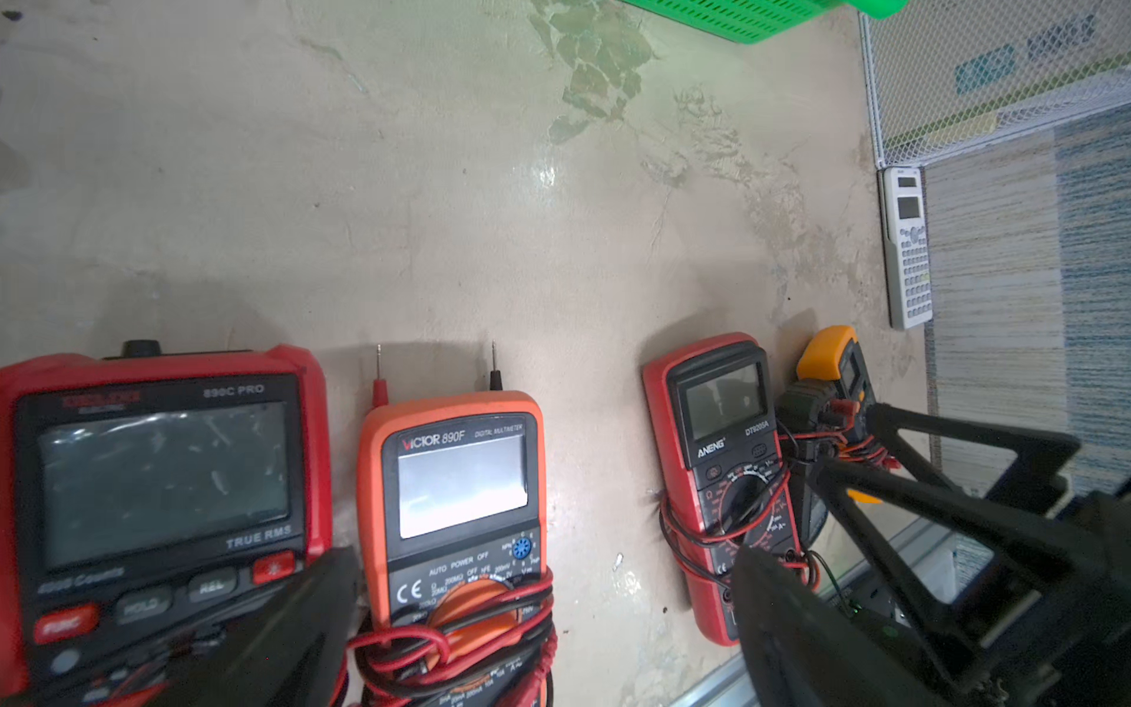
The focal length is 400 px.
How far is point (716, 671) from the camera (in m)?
0.304
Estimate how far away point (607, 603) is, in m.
0.255
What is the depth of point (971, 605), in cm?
15.4
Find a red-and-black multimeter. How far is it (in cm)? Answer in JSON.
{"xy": [708, 384], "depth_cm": 25.3}
